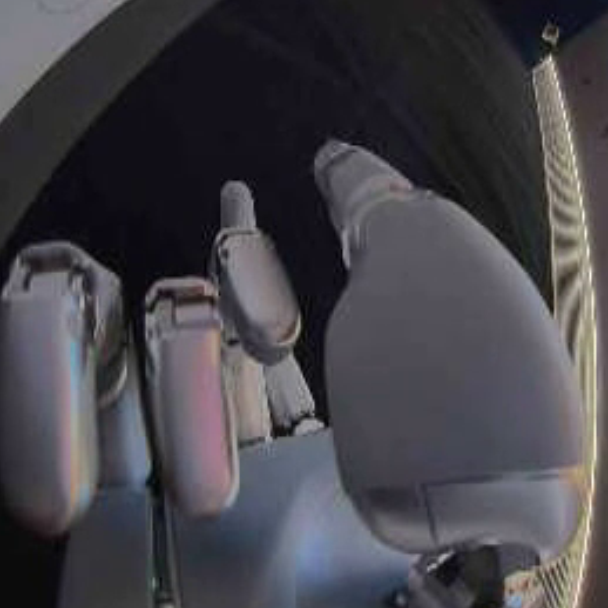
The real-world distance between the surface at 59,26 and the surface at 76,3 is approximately 1.4 centimeters.
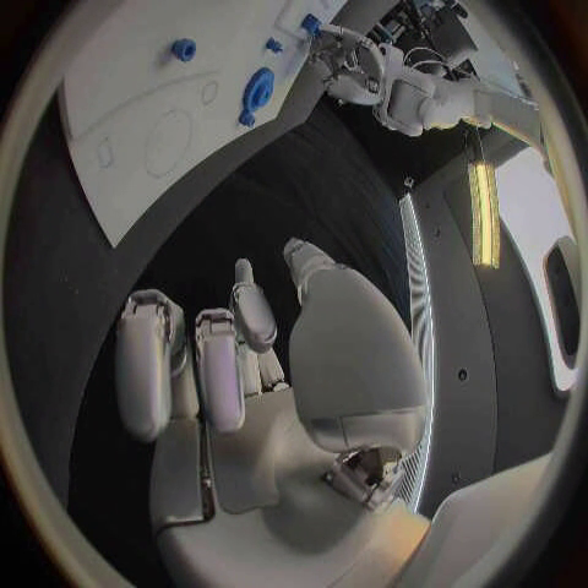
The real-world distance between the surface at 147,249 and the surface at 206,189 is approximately 14.9 centimeters.
